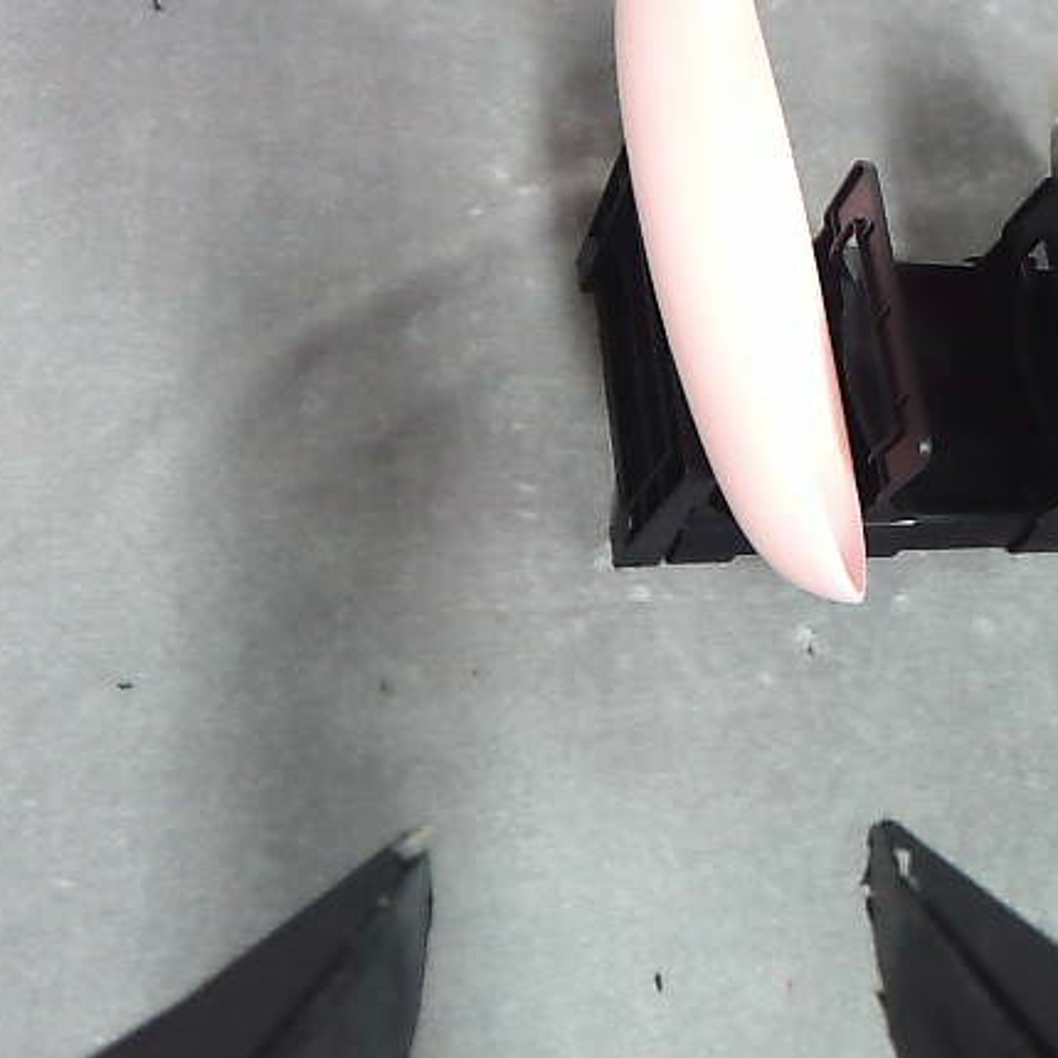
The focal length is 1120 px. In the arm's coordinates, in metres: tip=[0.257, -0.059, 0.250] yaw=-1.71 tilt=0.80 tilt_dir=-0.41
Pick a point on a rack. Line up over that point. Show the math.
Rack: at (975, 368)
Where the gripper would land: (455, 995)
Offset right in the picture ≈ 0.182 m
Offset up in the picture ≈ 0.227 m
Picture right, in the arm's axes = (cos(yaw), sin(yaw)) = (cos(-1.71), sin(-1.71)) = (-0.139, -0.990)
Picture up, in the arm's axes = (-sin(yaw), cos(yaw)) = (0.990, -0.139)
Move = offset right × picture right + offset up × picture up = 0.182 × (-0.139, -0.990) + 0.227 × (0.990, -0.139) = (0.199, -0.212) m
Target = tip + move = (0.257, -0.059) + (0.199, -0.212) = (0.456, -0.271) m
Distance to move = √(0.199² + (-0.212)²) = 0.291 m
Lined up already (within 0.02 m)? 0.291 ≥ 0.02, so no
